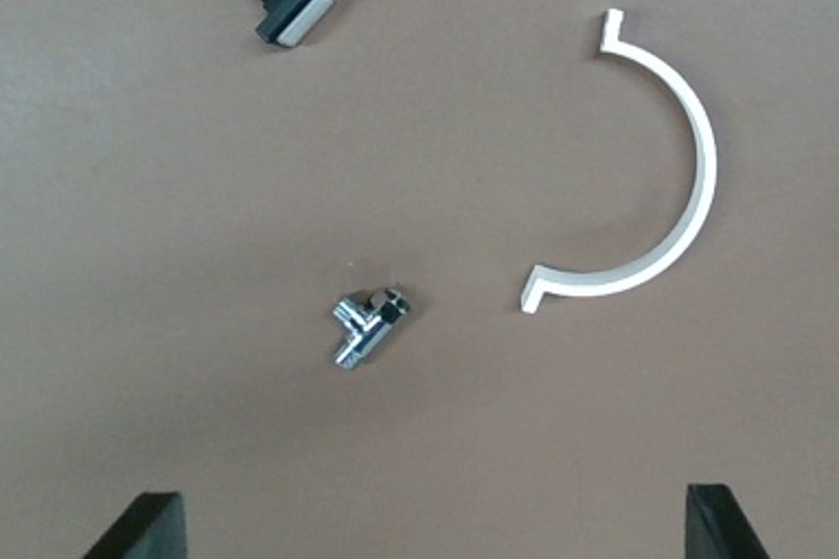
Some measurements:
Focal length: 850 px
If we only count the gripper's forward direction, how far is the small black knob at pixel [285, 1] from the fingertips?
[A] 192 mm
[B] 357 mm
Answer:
[B]
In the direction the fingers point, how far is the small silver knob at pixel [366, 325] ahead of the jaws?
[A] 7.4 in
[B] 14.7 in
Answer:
[B]
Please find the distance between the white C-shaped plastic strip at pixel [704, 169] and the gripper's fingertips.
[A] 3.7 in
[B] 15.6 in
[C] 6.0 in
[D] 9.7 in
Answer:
[B]
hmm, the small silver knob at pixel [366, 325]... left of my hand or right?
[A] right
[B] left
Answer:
[B]
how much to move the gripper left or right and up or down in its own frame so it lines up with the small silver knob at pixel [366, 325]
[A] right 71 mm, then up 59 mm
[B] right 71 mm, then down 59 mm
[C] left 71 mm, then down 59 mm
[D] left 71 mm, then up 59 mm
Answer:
[C]
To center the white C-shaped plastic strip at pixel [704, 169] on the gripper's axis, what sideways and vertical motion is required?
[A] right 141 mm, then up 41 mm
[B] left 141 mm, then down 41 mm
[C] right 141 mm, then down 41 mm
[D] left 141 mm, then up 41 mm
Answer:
[A]
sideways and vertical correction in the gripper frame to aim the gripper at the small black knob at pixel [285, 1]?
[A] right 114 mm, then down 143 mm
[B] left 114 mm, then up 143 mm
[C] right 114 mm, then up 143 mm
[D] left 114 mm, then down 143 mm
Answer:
[B]
